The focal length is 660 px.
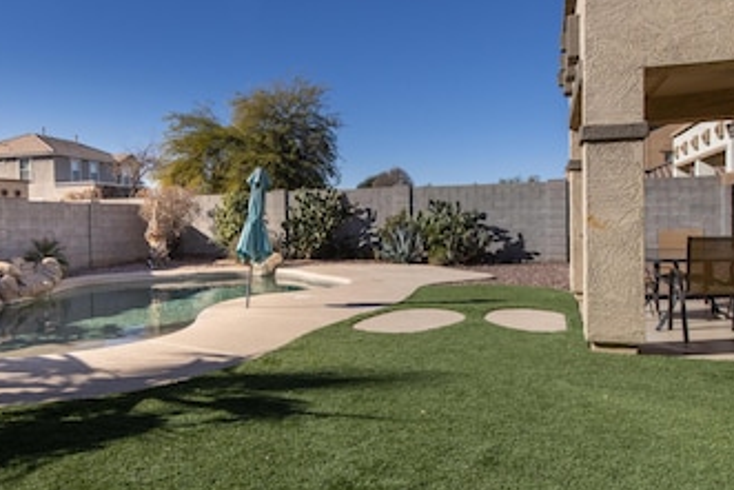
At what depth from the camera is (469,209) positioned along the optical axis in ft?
60.9

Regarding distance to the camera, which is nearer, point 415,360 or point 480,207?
point 415,360

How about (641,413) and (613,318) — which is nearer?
(641,413)

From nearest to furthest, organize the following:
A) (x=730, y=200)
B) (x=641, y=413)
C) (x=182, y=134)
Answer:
1. (x=641, y=413)
2. (x=730, y=200)
3. (x=182, y=134)

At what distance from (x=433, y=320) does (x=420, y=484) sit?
5494 mm

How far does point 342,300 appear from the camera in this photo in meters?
11.4

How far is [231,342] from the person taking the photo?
7686mm

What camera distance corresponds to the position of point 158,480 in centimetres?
353

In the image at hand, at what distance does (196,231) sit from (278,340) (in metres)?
15.1

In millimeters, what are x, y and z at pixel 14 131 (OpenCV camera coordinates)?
(-29894, -9562, 52190)

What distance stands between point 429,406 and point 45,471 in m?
2.70

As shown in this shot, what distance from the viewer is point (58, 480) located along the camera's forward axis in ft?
11.5

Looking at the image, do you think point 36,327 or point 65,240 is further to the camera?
point 65,240

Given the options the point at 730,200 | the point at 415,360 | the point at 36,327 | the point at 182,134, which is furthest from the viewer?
the point at 182,134

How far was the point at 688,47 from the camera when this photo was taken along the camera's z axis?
21.1 feet

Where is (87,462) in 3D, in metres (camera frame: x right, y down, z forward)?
(-1.69, 1.31, 3.78)

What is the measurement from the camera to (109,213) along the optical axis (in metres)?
20.2

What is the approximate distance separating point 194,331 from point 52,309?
576 cm

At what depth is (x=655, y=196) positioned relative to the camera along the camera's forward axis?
54.2 ft

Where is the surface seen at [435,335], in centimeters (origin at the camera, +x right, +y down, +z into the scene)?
(77, 107, 787)

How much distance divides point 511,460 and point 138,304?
10.9 m

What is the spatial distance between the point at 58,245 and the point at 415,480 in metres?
16.8

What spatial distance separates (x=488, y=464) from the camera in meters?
3.88
